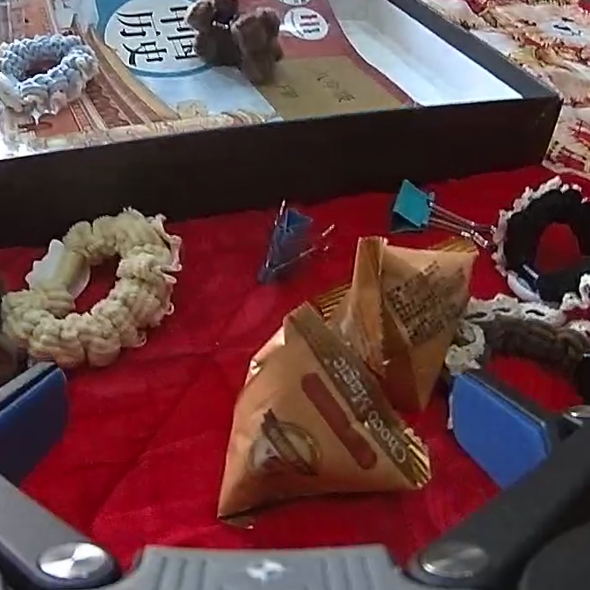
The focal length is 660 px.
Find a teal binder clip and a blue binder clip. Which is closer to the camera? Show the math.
Teal binder clip: at (415, 206), depth: about 27.6 cm
Blue binder clip: at (288, 241), depth: about 23.7 cm
Comparison: 23.7 < 27.6
Closer: blue binder clip
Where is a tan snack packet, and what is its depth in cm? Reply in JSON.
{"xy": [327, 421], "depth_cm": 15.7}
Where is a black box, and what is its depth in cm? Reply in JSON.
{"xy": [205, 184], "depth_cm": 25.9}
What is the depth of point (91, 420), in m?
0.186
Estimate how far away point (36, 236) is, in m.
0.246
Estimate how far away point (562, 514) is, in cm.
6.8
